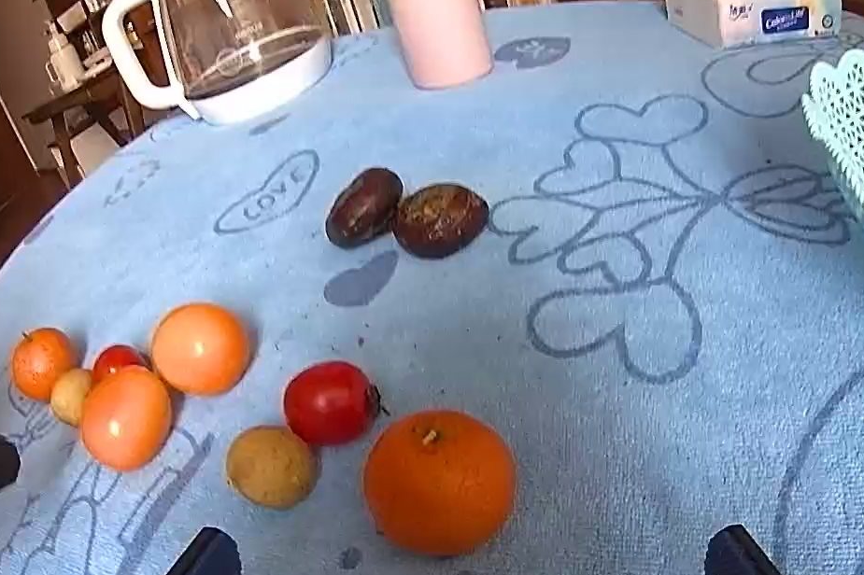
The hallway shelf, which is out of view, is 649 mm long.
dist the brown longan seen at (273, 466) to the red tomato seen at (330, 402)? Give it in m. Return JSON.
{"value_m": 0.026}

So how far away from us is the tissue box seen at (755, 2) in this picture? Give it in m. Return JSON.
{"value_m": 0.318}

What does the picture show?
A table with a blue cloth holds small fruits, eggs, two dark brown oval items, a glass pot and a few other household things.

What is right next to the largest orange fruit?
A red fruit and a small tan one

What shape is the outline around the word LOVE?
A heart

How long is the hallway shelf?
The hallway shelf is 649 mm long.

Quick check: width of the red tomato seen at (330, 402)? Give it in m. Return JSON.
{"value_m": 0.029}

